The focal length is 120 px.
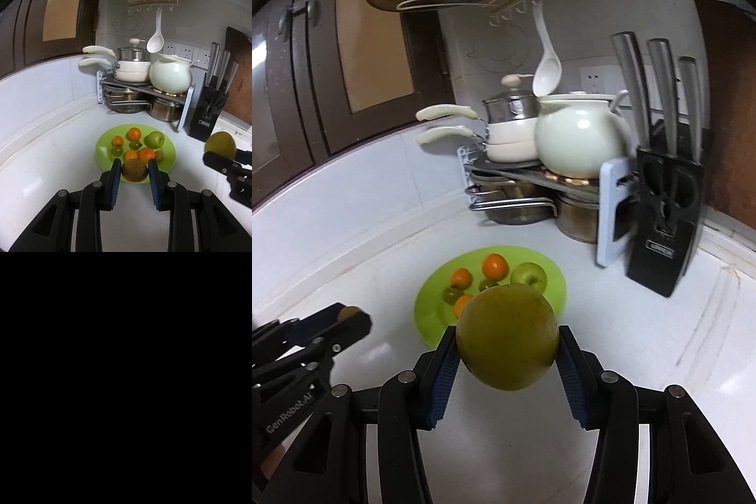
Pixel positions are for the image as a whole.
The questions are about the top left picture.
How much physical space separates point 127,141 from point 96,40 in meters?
0.522

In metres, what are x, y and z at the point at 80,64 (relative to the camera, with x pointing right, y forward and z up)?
(-0.184, 0.401, 0.243)

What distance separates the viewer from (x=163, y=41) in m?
0.361

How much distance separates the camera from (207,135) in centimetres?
35.1

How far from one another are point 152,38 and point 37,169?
0.608 meters

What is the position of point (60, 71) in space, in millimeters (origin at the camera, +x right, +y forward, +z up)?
(-250, 369, 208)

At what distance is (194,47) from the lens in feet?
1.228

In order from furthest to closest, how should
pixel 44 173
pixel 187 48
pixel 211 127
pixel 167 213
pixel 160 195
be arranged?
1. pixel 187 48
2. pixel 211 127
3. pixel 44 173
4. pixel 167 213
5. pixel 160 195

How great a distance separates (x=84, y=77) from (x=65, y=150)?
0.320 metres

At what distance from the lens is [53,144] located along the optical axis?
1.129 feet

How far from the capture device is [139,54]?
1.330 feet

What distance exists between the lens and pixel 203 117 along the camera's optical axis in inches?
13.51

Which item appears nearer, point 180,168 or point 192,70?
point 180,168

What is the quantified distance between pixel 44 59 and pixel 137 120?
1.529ft

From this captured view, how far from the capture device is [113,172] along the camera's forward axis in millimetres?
94

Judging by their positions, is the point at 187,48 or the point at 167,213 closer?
the point at 167,213

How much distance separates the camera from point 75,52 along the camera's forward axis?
43.8 centimetres
